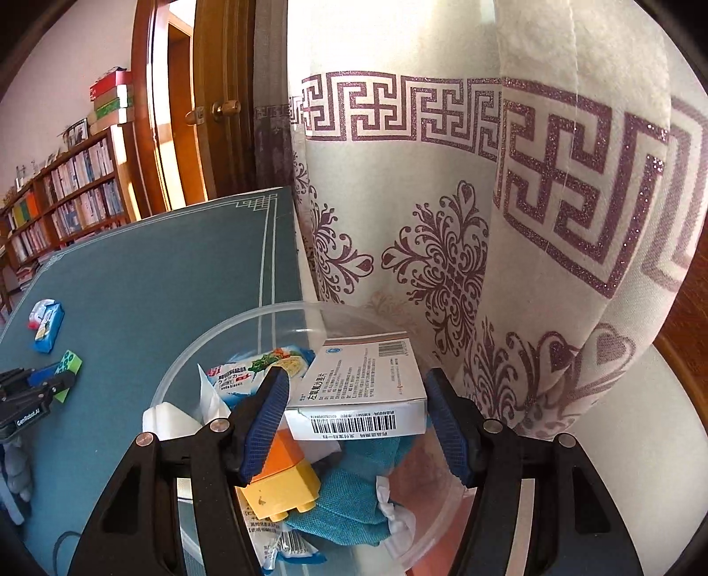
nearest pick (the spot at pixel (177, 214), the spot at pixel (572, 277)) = The spot at pixel (572, 277).
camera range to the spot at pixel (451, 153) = 154 millimetres.
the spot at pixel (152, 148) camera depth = 1043 millimetres.
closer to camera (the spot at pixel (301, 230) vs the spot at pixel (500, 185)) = The spot at pixel (500, 185).
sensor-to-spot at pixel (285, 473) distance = 103 millimetres.
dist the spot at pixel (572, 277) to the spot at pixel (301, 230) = 412 millimetres.
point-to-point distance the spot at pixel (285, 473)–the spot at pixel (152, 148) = 1731 millimetres.
